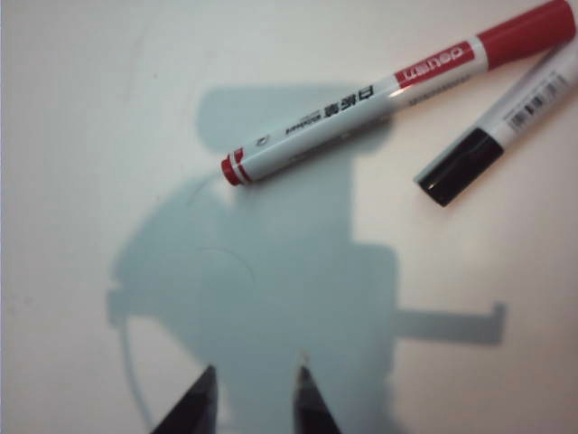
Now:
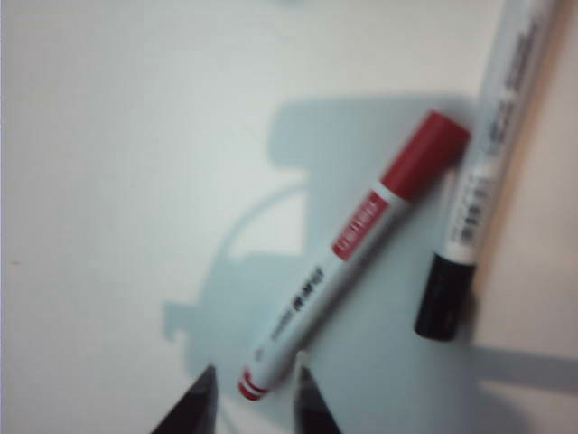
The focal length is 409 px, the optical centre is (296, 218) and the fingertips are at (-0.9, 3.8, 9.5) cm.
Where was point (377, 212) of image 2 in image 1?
[460, 59]
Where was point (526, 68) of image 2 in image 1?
out of view
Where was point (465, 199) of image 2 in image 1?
[537, 88]
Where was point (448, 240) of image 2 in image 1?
[499, 118]
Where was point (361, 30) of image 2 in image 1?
out of view
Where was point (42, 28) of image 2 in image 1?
out of view
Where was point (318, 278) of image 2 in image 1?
[366, 95]
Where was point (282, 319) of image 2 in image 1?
[307, 120]
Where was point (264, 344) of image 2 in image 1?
[272, 134]
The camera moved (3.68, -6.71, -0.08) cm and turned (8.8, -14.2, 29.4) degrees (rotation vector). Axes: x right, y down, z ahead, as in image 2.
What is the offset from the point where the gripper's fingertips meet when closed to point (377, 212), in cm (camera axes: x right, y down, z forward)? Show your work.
In image 1: (460, 59)
Lens distortion: small
Corrected for the turn = (460, 59) rotated by (-8.8, 14.2, -29.4) degrees = (479, 25)
Parallax in y = 25 - 212 = -187 px
Pixels from centre = 25 - 218 = -193 px
Depth = (focal length * move down - pixels from centre * move ahead) / parallax = (409 * (-6.71) - (-193) * (-0.08)) / (-187) = (-2744.39 - 15.44) / (-187) = -2759.83 / (-187) = 14.8 cm
Right of the camera = (x - centre x) * depth / focal length = (377 - 296) * 14.8 / 409 = 2.9 cm
Down from the camera = (y - centre y) * depth / focal length = (212 - 218) * 14.8 / 409 = -0.2 cm
From the fingertips = (right, down, depth) - fingertips = (2.9, -0.2, 14.8) - (-0.9, 3.8, 9.5) = (3.8, -4.0, 5.3) cm
Would the fingertips close on that exact spot? no
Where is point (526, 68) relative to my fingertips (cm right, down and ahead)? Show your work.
In image 1: out of view, so can't triangulate
Depth by eye: about 12.8 cm
Right of the camera = (x - centre x) * depth / focal length = (526 - 296) * 12.8 / 409 = 7.2 cm
Down from the camera = (y - centre y) * depth / focal length = (68 - 218) * 12.8 / 409 = -4.7 cm
From the fingertips = (right, down, depth) - fingertips = (7.2, -4.7, 12.8) - (-0.9, 3.8, 9.5) = (8.1, -8.5, 3.3) cm
Would the fingertips close on that exact spot? no
